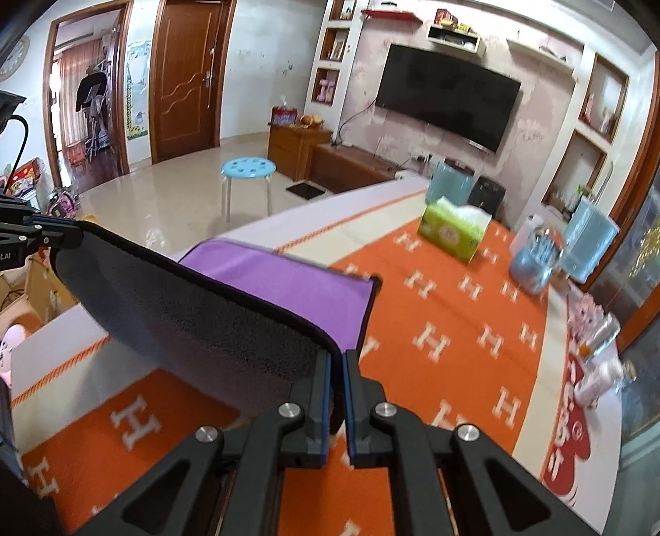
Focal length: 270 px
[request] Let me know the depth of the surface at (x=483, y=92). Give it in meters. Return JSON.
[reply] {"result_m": 1.39}
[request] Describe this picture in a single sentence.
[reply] A black gripper holds up a dark grey and purple piece of material over a table with a patterned orange cover, in a home with a television on the wall and a blue-topped stool in the background.
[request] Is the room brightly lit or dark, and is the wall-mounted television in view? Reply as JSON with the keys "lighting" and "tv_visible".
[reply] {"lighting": "bright", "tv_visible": true}
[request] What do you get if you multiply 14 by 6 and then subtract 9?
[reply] You get 75, because 14 times 6 is 84 and 84 minus 9 is 75.
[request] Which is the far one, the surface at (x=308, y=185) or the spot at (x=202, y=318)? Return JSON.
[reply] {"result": "surface at (x=308, y=185)"}
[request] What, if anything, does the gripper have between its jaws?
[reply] The gripper is holding a flat piece of cloth-like material that is dark grey with a black edge on one side and purple on the other.
